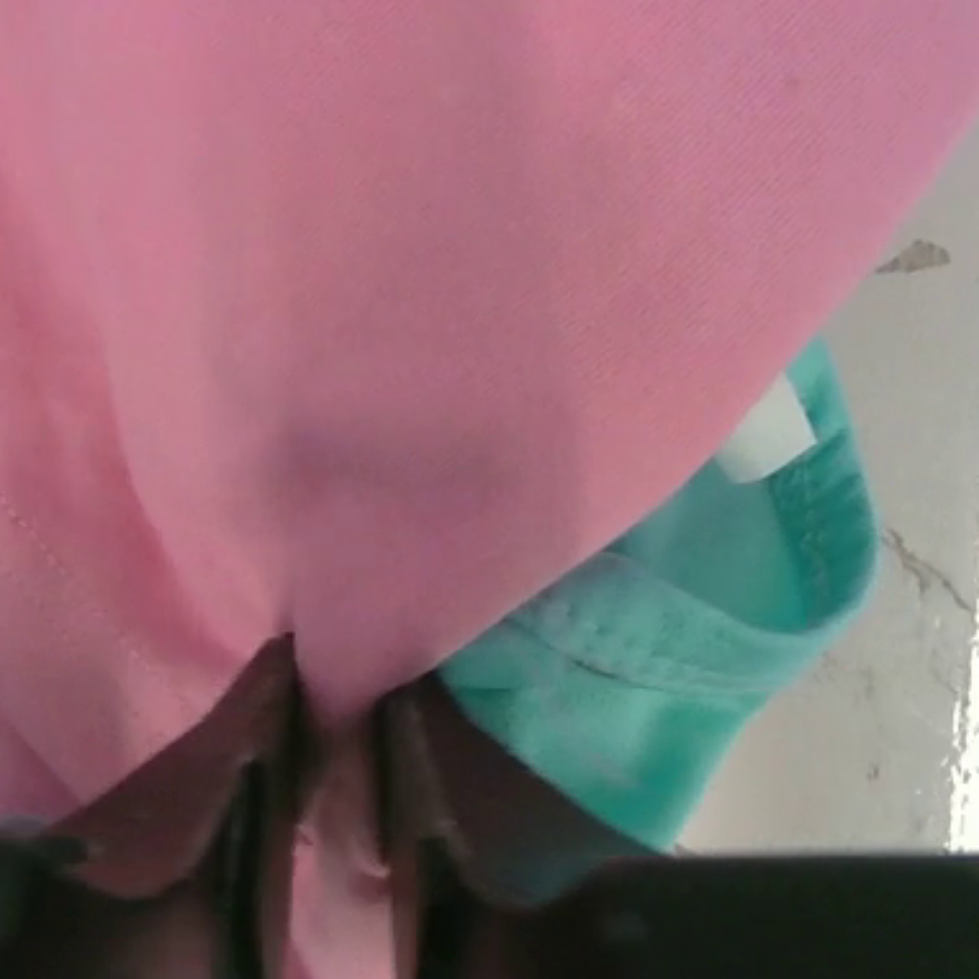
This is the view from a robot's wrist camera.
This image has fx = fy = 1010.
Still short of the pink cloth at pixel <217, 281> after the jaws advance 80 mm straight ahead? Format: JSON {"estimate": false}
Could you work out how far sideways the hand has to go to line up with the pink cloth at pixel <217, 281>, in millimetres? Format: JSON Use signs: + is right. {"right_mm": -16}
